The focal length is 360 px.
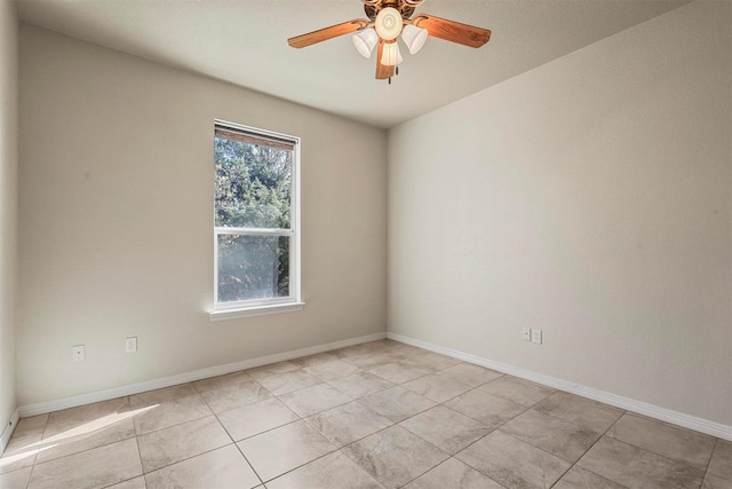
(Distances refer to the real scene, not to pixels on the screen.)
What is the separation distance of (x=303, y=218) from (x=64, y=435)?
2314mm

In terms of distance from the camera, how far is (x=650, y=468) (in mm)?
1759

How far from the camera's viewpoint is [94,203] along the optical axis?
2.49 metres

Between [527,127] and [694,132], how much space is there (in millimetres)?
1059

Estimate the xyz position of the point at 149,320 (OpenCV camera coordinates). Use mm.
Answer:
(-1631, 568, 2701)

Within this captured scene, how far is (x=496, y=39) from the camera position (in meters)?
2.44

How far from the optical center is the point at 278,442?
1981mm

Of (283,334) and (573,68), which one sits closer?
(573,68)

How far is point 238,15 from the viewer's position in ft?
7.22

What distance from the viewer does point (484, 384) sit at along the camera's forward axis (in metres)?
2.83

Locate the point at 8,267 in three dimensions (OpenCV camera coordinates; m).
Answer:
(-2.03, 0.13, 2.04)

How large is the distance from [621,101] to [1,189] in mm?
3747

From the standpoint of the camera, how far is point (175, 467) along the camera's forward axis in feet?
5.75

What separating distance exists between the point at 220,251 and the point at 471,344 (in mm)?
2429

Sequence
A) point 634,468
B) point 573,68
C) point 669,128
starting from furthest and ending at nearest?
point 573,68 → point 669,128 → point 634,468

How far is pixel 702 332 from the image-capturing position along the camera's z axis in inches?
82.9

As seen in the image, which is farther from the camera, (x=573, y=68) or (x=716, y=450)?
(x=573, y=68)

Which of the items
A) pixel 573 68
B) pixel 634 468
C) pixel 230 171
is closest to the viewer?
pixel 634 468

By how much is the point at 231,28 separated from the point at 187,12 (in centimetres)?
26

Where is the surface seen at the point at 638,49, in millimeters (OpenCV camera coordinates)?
(1773, -1263, 2332)

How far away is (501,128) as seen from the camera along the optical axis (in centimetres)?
311

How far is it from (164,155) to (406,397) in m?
2.58

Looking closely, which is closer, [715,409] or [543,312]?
[715,409]
